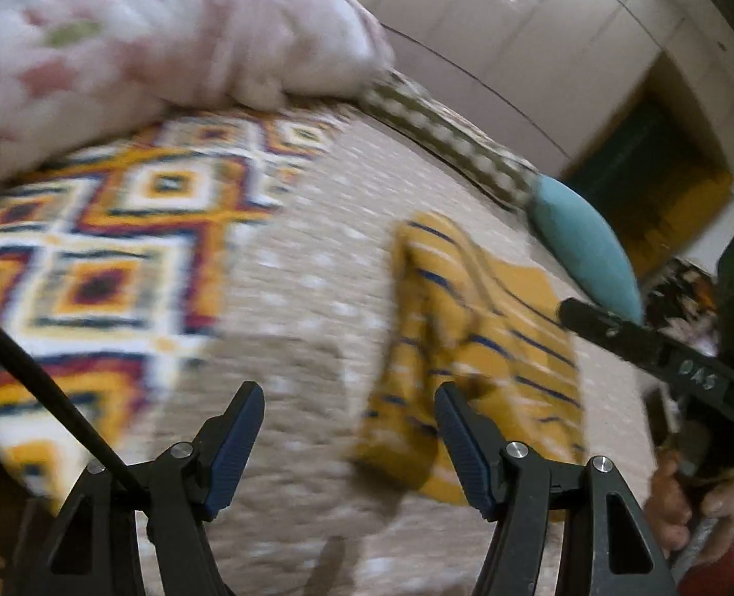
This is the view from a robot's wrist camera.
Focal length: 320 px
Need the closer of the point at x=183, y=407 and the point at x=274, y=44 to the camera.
The point at x=183, y=407.
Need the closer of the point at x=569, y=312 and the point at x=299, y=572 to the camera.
The point at x=299, y=572.
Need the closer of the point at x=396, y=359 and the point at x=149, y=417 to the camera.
The point at x=149, y=417.
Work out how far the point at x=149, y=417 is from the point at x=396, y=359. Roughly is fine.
Approx. 14 centimetres.
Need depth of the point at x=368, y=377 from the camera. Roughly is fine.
Approx. 20 centimetres.
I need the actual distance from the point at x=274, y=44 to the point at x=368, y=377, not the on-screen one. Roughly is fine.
Approx. 35 centimetres.
